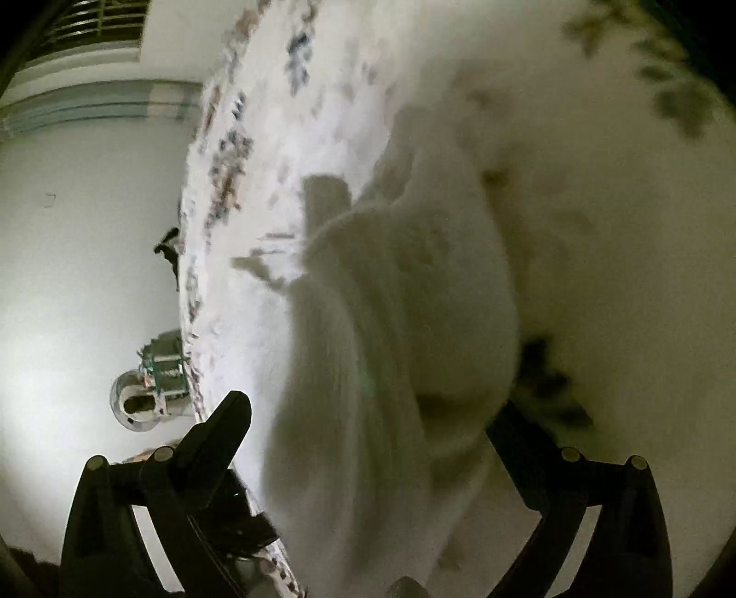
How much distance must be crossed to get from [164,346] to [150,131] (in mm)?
1596

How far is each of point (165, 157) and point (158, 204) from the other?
375 mm

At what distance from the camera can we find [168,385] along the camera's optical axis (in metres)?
1.409

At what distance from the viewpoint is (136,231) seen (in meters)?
1.433

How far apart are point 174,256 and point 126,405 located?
3.411 feet

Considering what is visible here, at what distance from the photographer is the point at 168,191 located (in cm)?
156.3

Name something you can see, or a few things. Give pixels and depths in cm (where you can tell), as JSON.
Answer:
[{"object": "white appliance", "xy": [138, 405], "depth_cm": 137.9}, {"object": "white garment", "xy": [400, 331]}]

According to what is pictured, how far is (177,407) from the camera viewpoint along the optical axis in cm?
149.5

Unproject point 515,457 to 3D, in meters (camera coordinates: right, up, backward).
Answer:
(0.041, -0.039, -0.061)

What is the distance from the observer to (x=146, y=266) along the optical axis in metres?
1.518

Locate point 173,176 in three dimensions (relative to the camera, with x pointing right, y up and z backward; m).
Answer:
(-1.387, 0.981, -1.569)

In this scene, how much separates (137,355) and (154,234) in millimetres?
850

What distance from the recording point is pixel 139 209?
142.6 cm

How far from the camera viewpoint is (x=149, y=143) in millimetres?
1364

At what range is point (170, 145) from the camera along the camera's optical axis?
1.488m
